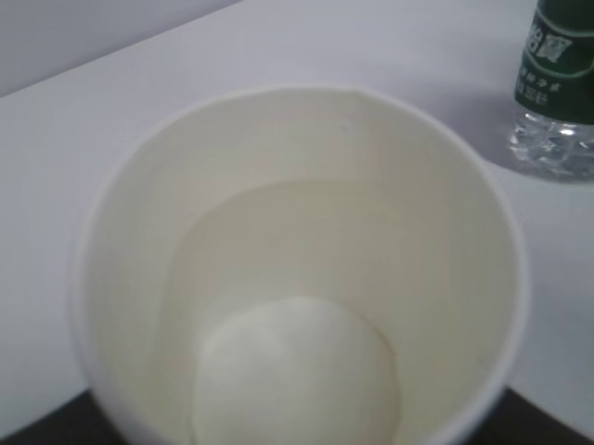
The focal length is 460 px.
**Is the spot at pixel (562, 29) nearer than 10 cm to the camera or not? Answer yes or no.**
no

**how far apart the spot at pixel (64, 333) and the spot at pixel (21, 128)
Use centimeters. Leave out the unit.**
17.0

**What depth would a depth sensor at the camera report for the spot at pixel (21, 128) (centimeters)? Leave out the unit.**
27.9

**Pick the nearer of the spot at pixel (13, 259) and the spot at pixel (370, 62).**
spot at pixel (13, 259)

